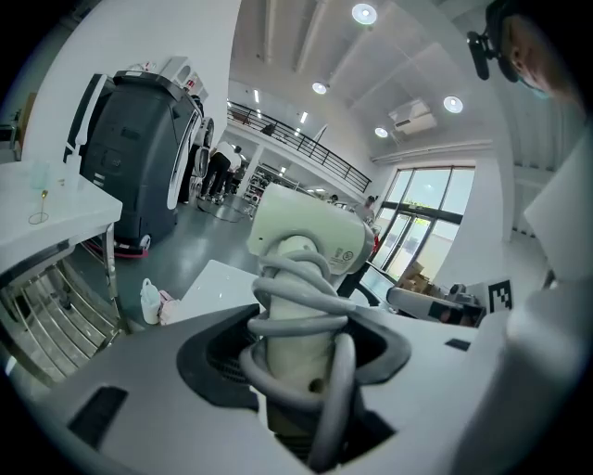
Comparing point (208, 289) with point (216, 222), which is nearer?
point (208, 289)

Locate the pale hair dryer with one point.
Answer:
(301, 233)

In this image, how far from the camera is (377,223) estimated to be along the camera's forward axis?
5344 mm

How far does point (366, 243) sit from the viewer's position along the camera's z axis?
12.3cm

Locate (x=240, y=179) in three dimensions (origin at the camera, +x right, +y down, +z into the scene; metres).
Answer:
(-2.403, -2.481, 5.601)

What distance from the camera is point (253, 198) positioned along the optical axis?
5.001 meters

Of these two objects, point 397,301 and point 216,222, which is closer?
point 397,301

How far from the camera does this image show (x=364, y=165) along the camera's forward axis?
241.44 inches

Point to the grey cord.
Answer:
(305, 323)

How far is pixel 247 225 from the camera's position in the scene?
2.422 meters

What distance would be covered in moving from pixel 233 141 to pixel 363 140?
635.8 cm

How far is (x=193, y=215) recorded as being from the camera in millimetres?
1600

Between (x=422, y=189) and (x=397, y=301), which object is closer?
(x=397, y=301)

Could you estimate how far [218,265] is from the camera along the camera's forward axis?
322 mm

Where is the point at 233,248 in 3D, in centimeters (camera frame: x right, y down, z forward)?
(-67.0, 12.7, 141.6)

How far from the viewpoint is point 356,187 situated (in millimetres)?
6000

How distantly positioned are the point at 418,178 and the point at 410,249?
282.3 centimetres

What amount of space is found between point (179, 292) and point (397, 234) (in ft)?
18.535

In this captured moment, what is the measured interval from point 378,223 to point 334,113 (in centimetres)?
536.7
